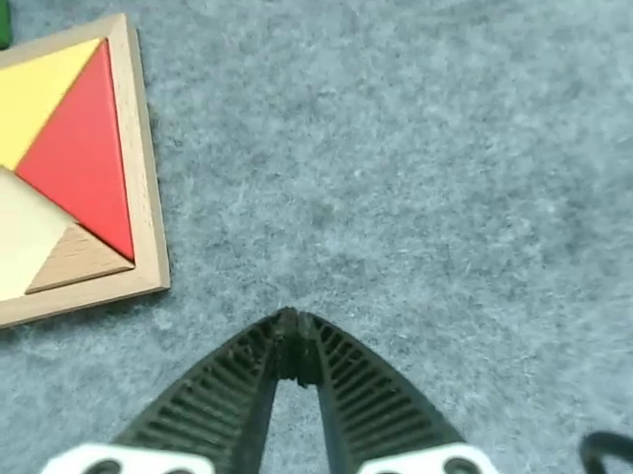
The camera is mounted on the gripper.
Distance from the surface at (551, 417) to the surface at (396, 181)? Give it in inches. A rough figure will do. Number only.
4
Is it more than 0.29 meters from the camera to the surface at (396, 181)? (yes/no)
no
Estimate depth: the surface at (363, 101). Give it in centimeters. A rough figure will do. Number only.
17
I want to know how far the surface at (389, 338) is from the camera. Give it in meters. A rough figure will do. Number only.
0.16
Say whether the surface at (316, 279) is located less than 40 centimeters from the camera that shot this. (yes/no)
yes
